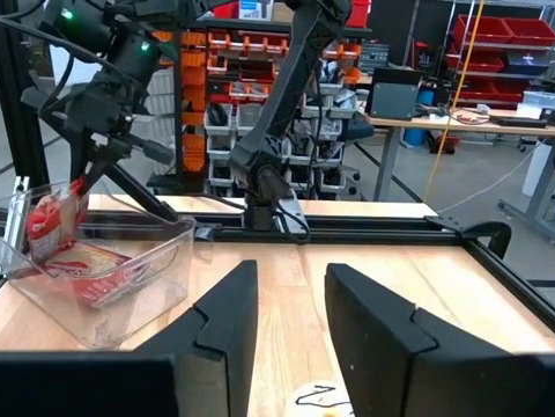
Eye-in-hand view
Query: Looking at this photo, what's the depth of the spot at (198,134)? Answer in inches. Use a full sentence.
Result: The range from the camera to the spot at (198,134) is 96 inches.
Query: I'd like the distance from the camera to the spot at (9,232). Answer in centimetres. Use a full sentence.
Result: The z-distance from the camera to the spot at (9,232) is 49 centimetres.
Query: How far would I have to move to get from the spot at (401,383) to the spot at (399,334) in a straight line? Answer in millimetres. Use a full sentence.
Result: The straight-line distance between the spot at (401,383) and the spot at (399,334) is 8 millimetres.
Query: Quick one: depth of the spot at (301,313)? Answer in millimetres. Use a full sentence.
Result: The spot at (301,313) appears at a camera distance of 483 millimetres.
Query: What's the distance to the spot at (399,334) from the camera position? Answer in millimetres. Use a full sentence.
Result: From the viewpoint of this photo, the spot at (399,334) is 65 millimetres away.
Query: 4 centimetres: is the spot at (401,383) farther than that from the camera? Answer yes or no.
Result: Yes.
